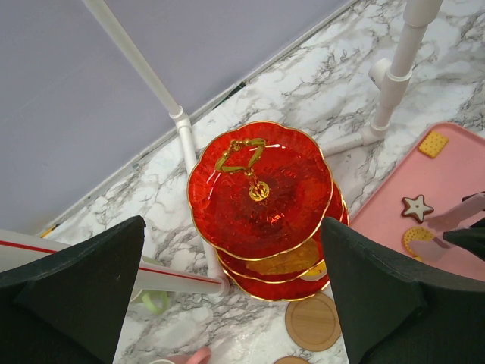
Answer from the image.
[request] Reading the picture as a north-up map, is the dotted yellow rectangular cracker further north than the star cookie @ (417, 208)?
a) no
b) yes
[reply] b
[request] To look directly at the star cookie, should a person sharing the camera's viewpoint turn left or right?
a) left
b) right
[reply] b
